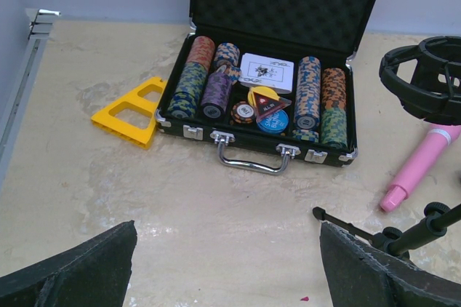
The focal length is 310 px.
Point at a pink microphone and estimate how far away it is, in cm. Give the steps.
Pixel: (442, 134)
Edges: (410, 156), (428, 171)
Span in pixels = √((428 - 410)² + (171 - 156)²) = 23 px
True span ≈ 3.4 cm
Depth = focal length · true span / span in pixels = 310 · 3.4 / 23 = 45.8 cm
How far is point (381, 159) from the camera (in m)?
0.500
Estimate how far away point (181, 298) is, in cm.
36.2
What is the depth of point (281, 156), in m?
0.478
